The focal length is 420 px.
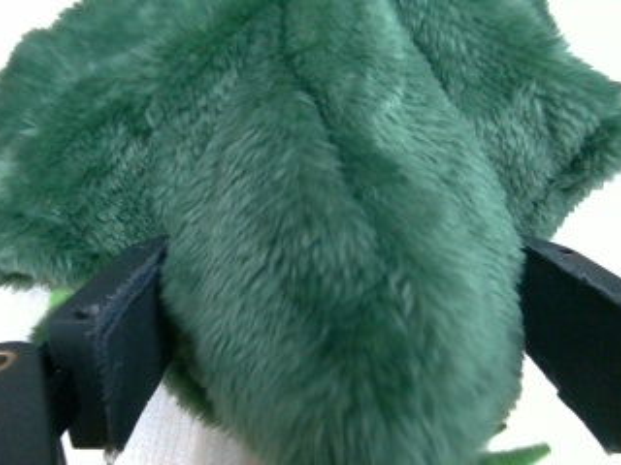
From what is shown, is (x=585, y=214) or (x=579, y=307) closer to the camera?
(x=579, y=307)

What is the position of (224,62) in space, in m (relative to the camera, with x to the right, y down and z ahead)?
(-0.018, -0.036, 0.089)

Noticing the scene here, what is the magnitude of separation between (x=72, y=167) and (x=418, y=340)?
7.7 cm

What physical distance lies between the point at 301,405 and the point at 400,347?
1.8cm

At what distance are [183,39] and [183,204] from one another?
36 mm

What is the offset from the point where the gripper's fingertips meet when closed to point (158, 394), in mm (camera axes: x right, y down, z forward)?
(-53, 40, 8)

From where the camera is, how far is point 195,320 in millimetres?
79

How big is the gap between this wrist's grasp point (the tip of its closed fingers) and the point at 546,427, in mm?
83

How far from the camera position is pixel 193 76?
8.9cm

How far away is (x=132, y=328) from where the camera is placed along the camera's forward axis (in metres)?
0.073

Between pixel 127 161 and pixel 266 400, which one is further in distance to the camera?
pixel 127 161

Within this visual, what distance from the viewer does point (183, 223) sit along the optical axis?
0.280 ft

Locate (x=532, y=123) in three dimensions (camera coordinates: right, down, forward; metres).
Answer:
(0.045, -0.022, 0.085)

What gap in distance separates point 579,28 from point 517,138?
12.5 cm

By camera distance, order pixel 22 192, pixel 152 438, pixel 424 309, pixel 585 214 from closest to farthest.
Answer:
pixel 424 309, pixel 22 192, pixel 152 438, pixel 585 214

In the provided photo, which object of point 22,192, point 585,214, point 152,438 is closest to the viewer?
point 22,192

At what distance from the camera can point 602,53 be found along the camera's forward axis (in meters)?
0.167

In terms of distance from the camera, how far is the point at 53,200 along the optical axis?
8.8cm

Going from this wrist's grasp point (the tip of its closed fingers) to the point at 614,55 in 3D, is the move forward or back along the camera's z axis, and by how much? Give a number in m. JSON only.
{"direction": "forward", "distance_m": 0.054}

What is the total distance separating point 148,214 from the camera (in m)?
0.090

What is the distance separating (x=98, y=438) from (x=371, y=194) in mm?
61

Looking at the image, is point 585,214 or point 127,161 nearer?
point 127,161

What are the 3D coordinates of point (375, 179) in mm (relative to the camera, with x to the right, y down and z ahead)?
(11, -9, 74)

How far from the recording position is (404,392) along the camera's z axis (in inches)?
2.42

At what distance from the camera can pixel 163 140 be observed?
0.089 m

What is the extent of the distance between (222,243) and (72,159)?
3.9 cm

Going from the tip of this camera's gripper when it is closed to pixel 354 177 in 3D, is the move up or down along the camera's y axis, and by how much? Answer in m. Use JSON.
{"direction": "up", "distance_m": 0.017}
